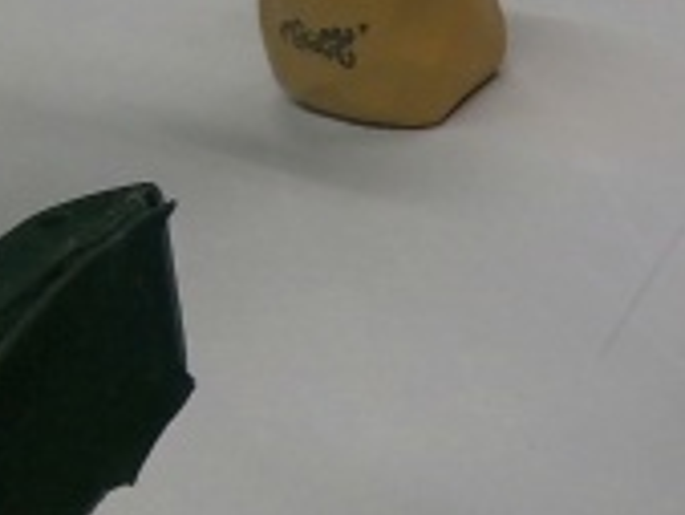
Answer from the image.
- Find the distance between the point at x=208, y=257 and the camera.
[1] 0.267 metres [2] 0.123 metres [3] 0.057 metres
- 1
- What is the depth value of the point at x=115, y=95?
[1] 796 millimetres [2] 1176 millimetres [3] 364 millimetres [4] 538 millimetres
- 3
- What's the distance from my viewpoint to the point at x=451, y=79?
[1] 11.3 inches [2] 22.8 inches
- 1
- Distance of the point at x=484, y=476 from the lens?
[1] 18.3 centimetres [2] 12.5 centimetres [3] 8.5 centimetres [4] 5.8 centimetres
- 1
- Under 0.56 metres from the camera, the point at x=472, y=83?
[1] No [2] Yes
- 2
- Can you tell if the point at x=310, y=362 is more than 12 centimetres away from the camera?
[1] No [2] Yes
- 2
